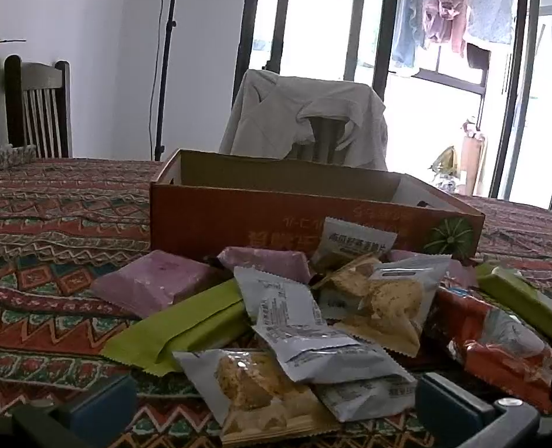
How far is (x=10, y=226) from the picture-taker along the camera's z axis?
0.43 meters

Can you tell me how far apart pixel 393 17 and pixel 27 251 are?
2297 mm

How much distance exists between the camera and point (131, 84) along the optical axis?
6.471 feet

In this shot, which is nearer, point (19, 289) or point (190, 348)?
point (190, 348)

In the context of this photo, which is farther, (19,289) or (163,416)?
(19,289)

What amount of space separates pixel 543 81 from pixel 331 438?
125.61 inches

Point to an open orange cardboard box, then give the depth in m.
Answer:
(281, 213), 0.386 m

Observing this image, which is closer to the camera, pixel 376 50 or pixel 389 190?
pixel 389 190

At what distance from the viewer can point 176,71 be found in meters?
1.99

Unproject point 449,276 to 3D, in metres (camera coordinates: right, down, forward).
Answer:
(0.150, 0.043, 0.356)

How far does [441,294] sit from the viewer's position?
0.921 ft

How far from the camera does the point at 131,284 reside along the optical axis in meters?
0.30

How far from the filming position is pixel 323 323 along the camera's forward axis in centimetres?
28.3

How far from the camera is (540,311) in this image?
310 millimetres

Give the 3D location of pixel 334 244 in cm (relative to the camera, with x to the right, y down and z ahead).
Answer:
(4.9, 1.7, 36.3)

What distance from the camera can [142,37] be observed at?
6.288 ft

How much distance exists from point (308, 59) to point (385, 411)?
2266 mm

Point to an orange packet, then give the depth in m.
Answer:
(498,354), 0.210 m

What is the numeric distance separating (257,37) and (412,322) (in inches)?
85.05
